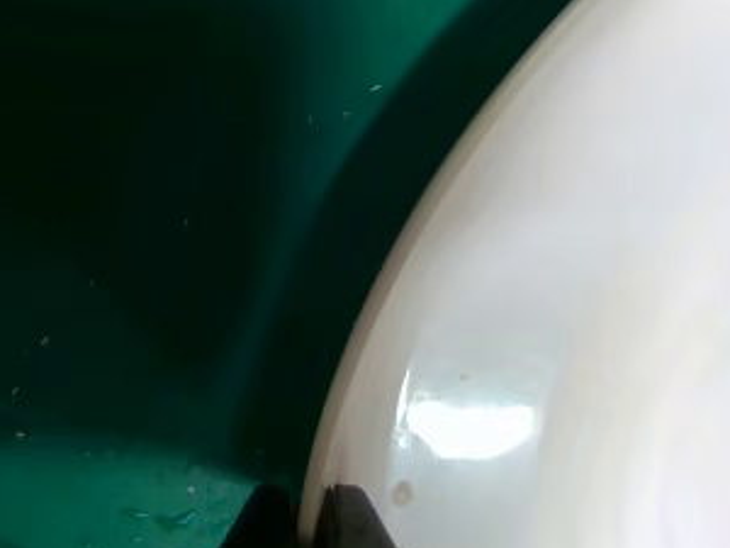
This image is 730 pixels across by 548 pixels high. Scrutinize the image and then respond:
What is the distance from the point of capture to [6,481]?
0.098 meters

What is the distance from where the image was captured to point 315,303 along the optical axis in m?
0.096

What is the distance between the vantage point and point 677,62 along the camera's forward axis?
91 mm

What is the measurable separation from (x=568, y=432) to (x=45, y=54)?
0.078 meters

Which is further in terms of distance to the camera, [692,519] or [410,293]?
[692,519]

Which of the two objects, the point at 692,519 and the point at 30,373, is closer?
the point at 30,373

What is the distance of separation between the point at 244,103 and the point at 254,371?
0.033 metres

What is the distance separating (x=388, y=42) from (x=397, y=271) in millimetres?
26

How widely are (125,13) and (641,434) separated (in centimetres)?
8.3

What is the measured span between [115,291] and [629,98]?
2.49 inches

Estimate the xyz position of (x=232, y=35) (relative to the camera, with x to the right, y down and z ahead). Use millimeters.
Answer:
(-14, -26, 84)

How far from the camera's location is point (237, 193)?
9.0cm

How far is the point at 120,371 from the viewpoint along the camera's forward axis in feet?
0.313

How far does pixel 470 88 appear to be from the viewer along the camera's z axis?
9.0 cm

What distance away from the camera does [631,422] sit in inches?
4.20

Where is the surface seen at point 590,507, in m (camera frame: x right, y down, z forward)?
(0.030, 0.031, 0.110)

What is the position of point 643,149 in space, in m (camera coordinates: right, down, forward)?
(0.032, -0.015, 0.094)

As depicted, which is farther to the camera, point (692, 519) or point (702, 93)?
point (692, 519)

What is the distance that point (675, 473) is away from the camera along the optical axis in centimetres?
11.1

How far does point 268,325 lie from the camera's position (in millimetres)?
97
